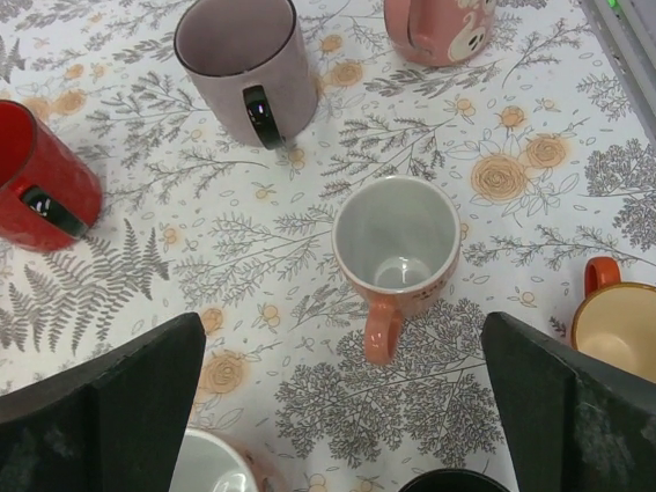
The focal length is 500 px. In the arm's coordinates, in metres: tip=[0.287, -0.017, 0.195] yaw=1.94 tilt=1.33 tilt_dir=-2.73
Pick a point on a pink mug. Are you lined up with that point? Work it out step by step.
Pink mug: pixel (440, 10)
Spot straight below the gripper: (393, 418)
Offset right in the picture ≈ 0.050 m
Offset up in the picture ≈ 0.260 m
Picture right, in the arm's axes = (cos(yaw), sin(yaw)) = (cos(1.94), sin(1.94)) = (-0.361, 0.933)
Picture up, in the arm's axes = (-sin(yaw), cos(yaw)) = (-0.933, -0.361)
Move = offset right × picture right + offset up × picture up = 0.050 × (-0.361, 0.933) + 0.260 × (-0.933, -0.361) = (-0.261, -0.047) m
Target = tip + move = (0.287, -0.017) + (-0.261, -0.047) = (0.026, -0.064) m
Length of the move = √((-0.261)² + (-0.047)²) = 0.265 m
Lined up (within 0.02 m)? 0.265 ≥ 0.02, so no
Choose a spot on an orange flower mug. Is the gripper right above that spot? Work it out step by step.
Orange flower mug: pixel (634, 325)
Spot straight below the gripper: (393, 418)
Offset right in the picture ≈ 0.137 m
Offset up in the picture ≈ 0.039 m
Picture right, in the arm's axes = (cos(yaw), sin(yaw)) = (cos(1.94), sin(1.94)) = (-0.361, 0.933)
Picture up, in the arm's axes = (-sin(yaw), cos(yaw)) = (-0.933, -0.361)
Move = offset right × picture right + offset up × picture up = 0.137 × (-0.361, 0.933) + 0.039 × (-0.933, -0.361) = (-0.086, 0.114) m
Target = tip + move = (0.287, -0.017) + (-0.086, 0.114) = (0.201, 0.097) m
Length of the move = √((-0.086)² + 0.114²) = 0.143 m
Lined up (within 0.02 m)? 0.143 ≥ 0.02, so no
